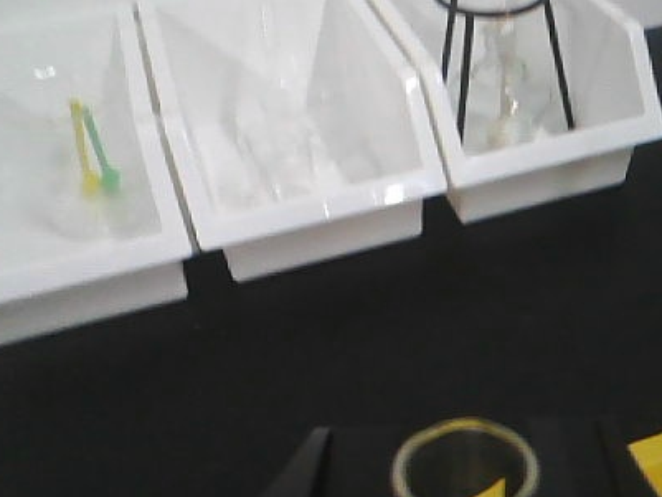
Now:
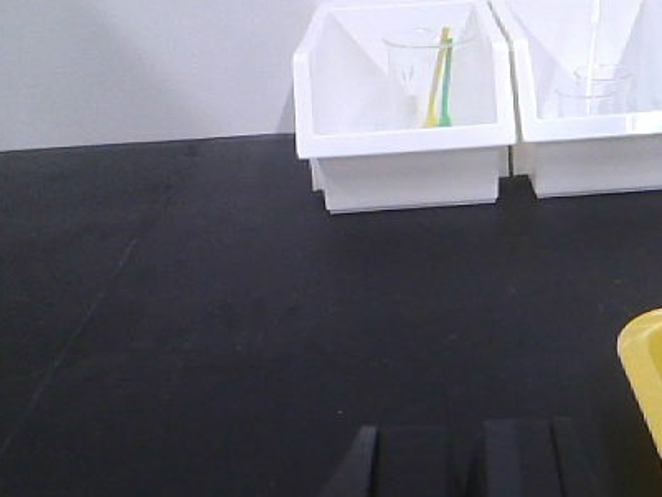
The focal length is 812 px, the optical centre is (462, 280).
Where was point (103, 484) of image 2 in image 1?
out of view
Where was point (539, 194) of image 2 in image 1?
[237, 279]
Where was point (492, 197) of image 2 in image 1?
[181, 294]
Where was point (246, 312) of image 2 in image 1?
out of view
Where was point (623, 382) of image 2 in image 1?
out of view
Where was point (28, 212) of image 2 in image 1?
out of view
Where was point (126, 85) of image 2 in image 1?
out of view
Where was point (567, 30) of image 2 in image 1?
[245, 27]
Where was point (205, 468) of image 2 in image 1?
out of view
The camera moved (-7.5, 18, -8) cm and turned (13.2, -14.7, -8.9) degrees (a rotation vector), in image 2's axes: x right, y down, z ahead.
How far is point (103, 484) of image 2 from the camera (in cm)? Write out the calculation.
Match in image 1: out of view, so can't triangulate
Depth by eye ≈ 36.8 cm
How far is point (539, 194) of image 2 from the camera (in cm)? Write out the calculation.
Match in image 1: (237, 279)
Lens distortion: small
With the camera's turn undone = (237, 279) rotated by (-13.2, 14.7, 8.9) degrees = (437, 447)
Shift in y = 447 − 194 = 253 px
Pixels from centre = 447 − 280 = 167 px
Depth = (focal length × move down − pixels from centre × move ahead) / shift = (812 × 18 − 167 × (-8)) / 253 = (14616 − (-1336)) / 253 = 15952 / 253 = 63.1 cm
